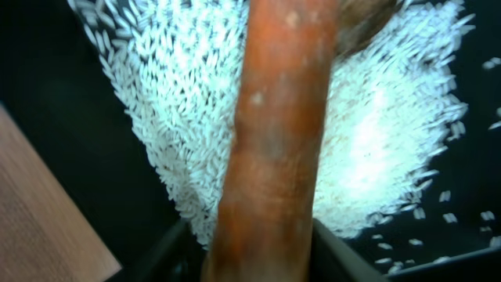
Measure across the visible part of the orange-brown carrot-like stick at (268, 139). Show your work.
Actual size ≈ 2.7 cm
Edges: (234, 136), (320, 146)
Size in the image = √((320 - 234)² + (146 - 136)²) = 87 px
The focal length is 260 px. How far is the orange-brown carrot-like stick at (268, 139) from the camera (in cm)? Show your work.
Distance from the camera = focal length · actual size / size in the image = 260 · 2.7 / 87 = 8.1 cm
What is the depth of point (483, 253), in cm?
14.3
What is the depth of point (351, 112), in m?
0.11
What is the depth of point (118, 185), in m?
0.10
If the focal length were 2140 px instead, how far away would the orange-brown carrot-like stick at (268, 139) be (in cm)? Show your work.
Distance from the camera = focal length · actual size / size in the image = 2140 · 2.7 / 87 = 66.4 cm
